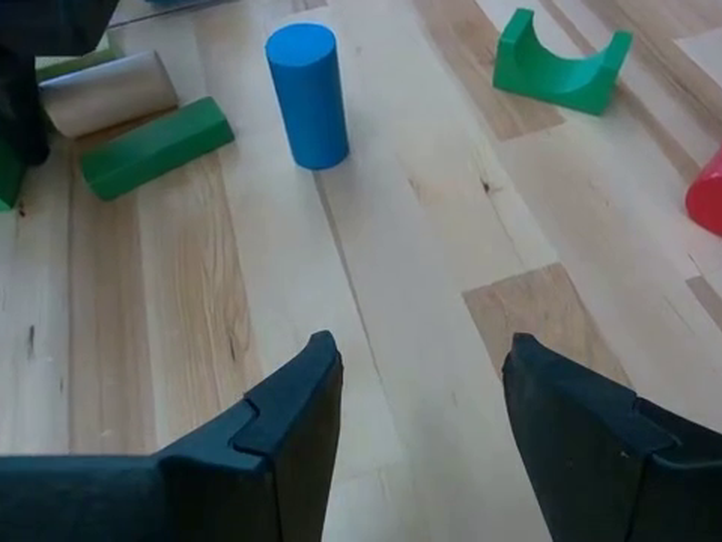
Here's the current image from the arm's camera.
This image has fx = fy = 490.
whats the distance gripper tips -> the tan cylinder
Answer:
233 millimetres
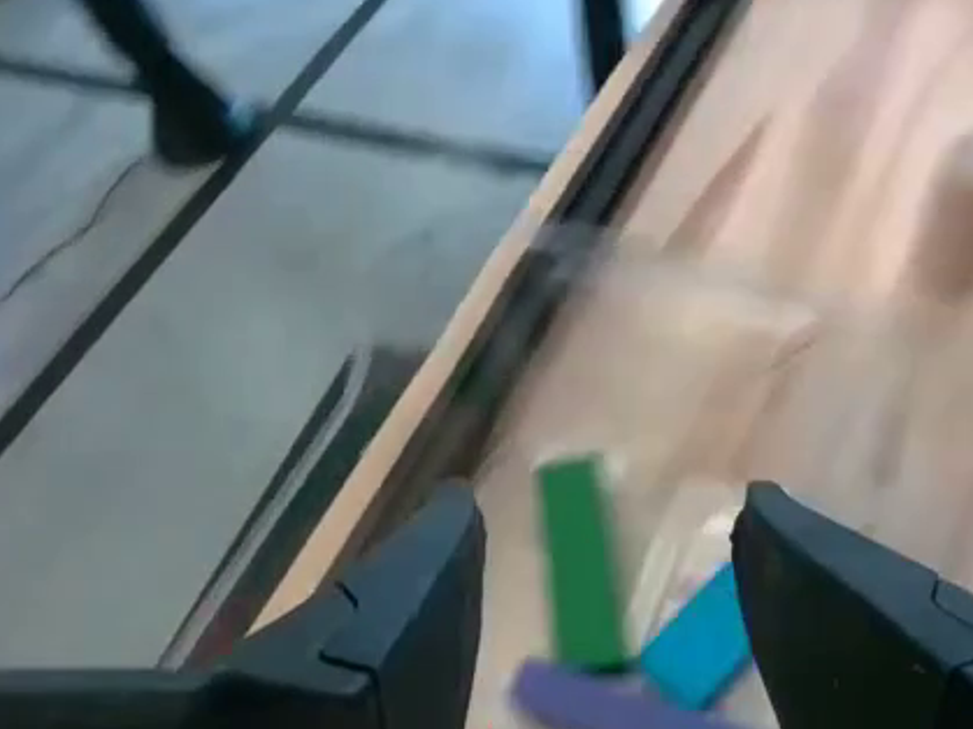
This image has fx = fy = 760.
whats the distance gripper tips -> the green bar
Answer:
146 millimetres
